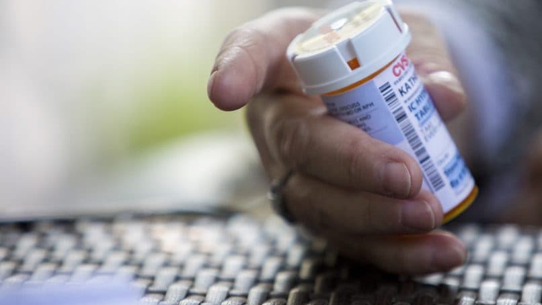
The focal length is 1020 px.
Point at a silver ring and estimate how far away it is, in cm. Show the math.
Pixel: (280, 197)
Edges: (279, 179), (285, 221)
Size in the image = √((285 − 279)² + (221 − 179)²) = 42 px
Real size ≈ 1.5 cm
Distance from the camera = focal length × real size / size in the image = 1020 × 1.5 / 42 = 36.4 cm
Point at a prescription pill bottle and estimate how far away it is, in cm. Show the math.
Pixel: (382, 92)
Edges: (321, 17), (469, 203)
Size in the image = √((469 − 321)² + (203 − 17)²) = 238 px
Real size ≈ 7.3 cm
Distance from the camera = focal length × real size / size in the image = 1020 × 7.3 / 238 = 31.3 cm
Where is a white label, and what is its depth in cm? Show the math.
Pixel: (407, 127)
Edges: (365, 83), (469, 192)
Size in the image = √((469 − 365)² + (192 − 83)²) = 151 px
Real size ≈ 4.7 cm
Distance from the camera = focal length × real size / size in the image = 1020 × 4.7 / 151 = 31.7 cm
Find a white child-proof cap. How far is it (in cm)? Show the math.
Pixel: (347, 46)
Edges: (296, 73), (400, 17)
Size in the image = √((400 − 296)² + (73 − 17)²) = 118 px
Real size ≈ 3.6 cm
Distance from the camera = focal length × real size / size in the image = 1020 × 3.6 / 118 = 31.1 cm
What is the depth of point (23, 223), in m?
0.373
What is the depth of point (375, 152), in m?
0.312
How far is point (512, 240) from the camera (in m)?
0.363
